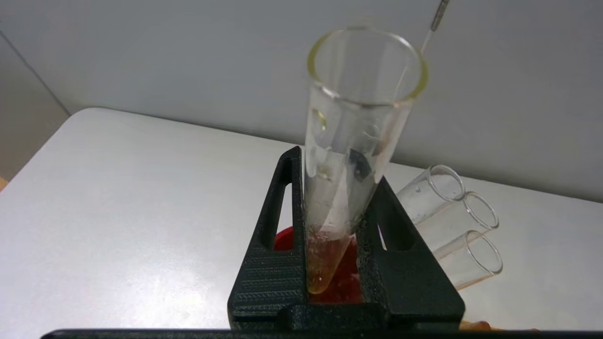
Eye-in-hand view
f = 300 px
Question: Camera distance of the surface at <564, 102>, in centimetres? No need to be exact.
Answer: 25 centimetres

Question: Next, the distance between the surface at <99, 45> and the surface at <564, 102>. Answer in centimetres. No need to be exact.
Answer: 43 centimetres

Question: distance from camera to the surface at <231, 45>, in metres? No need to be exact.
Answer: 0.28 metres

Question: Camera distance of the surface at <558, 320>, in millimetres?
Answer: 257 millimetres

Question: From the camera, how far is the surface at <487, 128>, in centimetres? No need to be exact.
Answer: 29 centimetres

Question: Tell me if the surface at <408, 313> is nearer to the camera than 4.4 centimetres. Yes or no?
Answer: No

